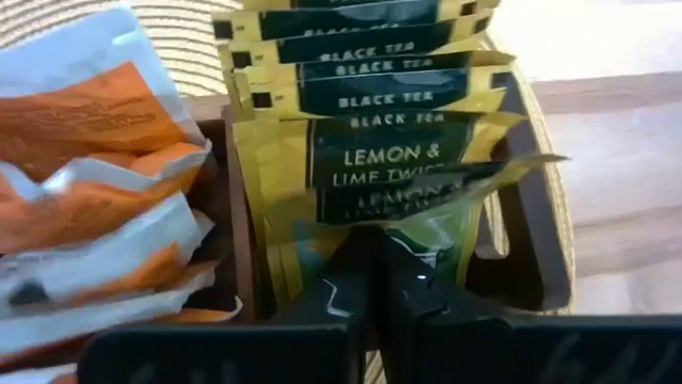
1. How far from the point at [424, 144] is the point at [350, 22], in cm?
3.5 cm
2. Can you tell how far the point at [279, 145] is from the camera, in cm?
9.0 cm
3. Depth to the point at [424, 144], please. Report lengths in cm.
9.2 cm
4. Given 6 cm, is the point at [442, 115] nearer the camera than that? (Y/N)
N
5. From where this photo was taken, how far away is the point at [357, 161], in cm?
9.3 cm
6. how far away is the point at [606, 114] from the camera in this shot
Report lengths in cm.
17.0 cm
